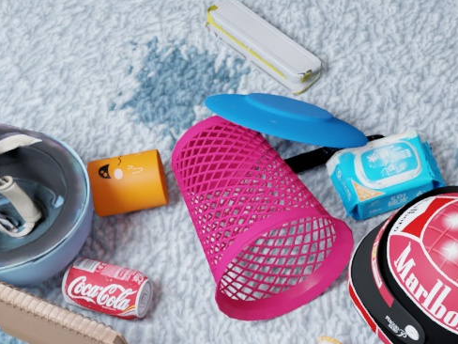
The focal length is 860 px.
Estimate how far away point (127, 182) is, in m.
1.157
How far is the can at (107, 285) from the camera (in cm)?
111.0
